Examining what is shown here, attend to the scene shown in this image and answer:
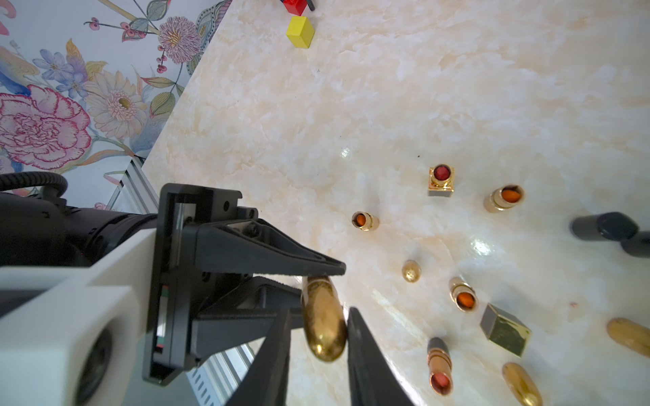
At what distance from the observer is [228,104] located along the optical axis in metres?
0.44

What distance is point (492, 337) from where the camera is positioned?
0.615 ft

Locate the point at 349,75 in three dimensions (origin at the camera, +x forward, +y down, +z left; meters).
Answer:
(0.331, -0.162, -0.046)

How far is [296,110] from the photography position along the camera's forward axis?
0.36 m

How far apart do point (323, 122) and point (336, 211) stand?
0.412 feet

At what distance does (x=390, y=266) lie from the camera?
26.5 centimetres

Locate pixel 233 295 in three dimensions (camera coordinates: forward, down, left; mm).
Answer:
(137, 56, 51)

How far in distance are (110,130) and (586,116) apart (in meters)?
0.78

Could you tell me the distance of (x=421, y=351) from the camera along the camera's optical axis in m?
0.24

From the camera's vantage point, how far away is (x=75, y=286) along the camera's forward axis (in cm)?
6.7

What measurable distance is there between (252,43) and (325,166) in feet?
0.96

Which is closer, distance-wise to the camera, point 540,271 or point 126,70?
point 540,271

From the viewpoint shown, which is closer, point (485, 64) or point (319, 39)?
point (485, 64)

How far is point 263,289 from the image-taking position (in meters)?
0.16

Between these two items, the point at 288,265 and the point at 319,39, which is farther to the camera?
the point at 319,39

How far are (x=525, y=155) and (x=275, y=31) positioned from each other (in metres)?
0.42

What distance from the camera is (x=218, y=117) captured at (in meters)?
0.45
